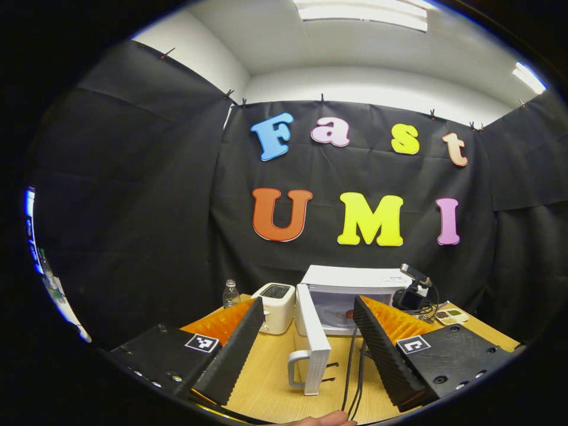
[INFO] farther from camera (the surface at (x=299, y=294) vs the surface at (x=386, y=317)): The surface at (x=299, y=294).
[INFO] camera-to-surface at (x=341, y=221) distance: 88.1 cm.
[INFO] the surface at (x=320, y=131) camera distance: 97.0 cm.
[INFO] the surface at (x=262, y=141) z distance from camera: 101.7 cm.
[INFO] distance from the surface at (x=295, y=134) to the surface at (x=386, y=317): 108.1 cm.
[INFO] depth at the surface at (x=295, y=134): 100.0 cm.
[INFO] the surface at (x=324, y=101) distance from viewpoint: 99.6 cm.
